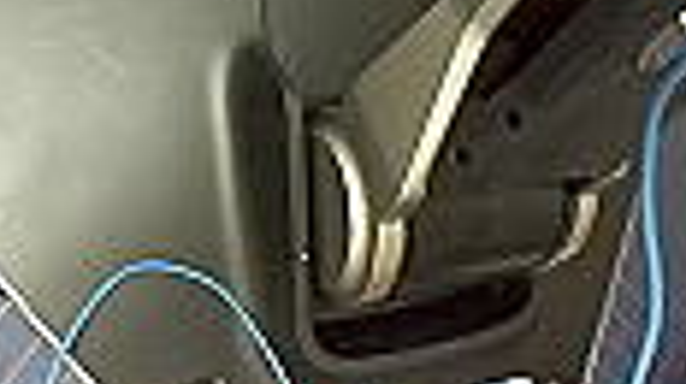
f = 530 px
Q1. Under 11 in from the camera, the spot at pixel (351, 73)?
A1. no

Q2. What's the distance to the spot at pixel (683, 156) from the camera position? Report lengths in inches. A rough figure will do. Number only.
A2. 46

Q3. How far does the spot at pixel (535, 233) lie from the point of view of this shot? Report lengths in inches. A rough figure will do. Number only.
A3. 13

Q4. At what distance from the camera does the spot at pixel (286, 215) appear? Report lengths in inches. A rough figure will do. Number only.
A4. 13

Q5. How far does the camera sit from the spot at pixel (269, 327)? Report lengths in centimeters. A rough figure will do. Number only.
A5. 34

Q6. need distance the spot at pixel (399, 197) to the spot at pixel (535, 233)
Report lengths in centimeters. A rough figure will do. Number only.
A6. 11

